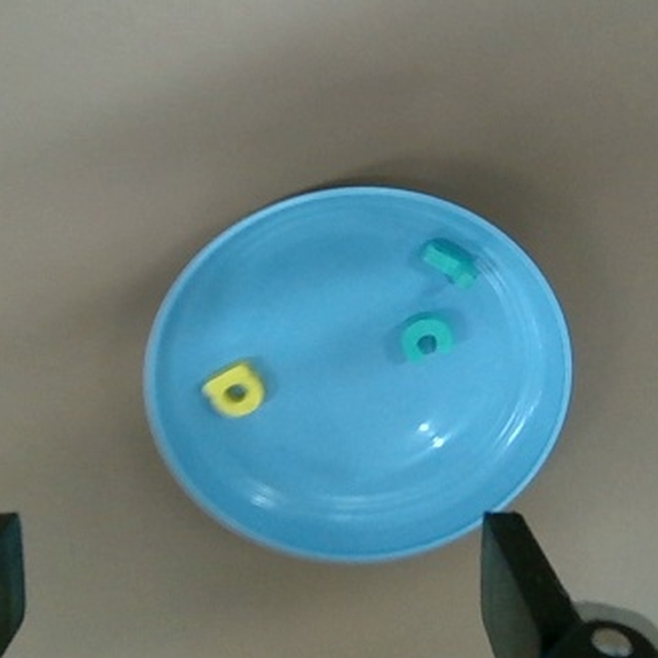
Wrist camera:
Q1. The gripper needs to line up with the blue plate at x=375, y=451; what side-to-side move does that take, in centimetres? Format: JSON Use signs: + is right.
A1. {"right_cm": 4.6}

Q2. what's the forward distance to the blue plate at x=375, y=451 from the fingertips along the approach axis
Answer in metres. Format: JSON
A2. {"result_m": 0.228}

